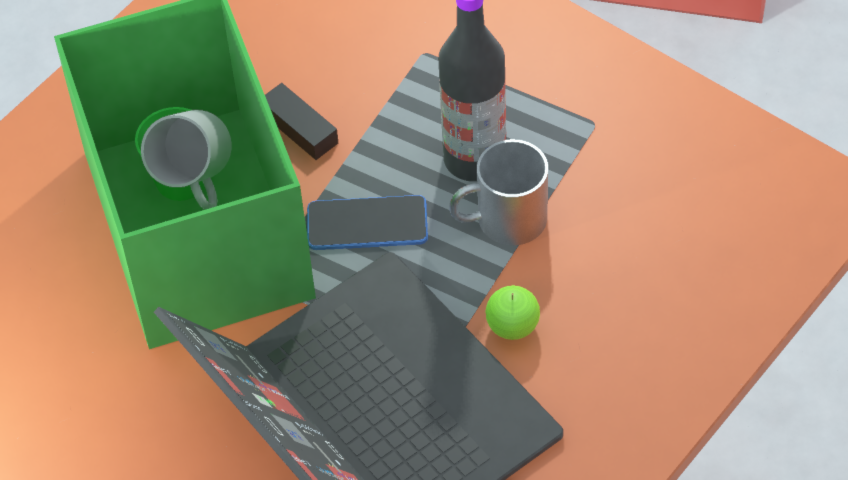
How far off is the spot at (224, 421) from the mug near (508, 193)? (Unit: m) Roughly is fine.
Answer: 0.4
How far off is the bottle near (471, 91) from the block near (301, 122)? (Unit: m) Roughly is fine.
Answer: 0.3
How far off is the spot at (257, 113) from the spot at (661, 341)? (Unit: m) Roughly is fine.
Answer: 0.5
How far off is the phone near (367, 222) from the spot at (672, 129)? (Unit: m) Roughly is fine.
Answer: 0.4
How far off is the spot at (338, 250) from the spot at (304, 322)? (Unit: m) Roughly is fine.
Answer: 0.1
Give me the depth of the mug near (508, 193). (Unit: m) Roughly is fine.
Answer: 2.7
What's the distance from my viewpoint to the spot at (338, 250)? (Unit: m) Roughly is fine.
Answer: 2.7
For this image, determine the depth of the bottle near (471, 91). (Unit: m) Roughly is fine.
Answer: 2.6
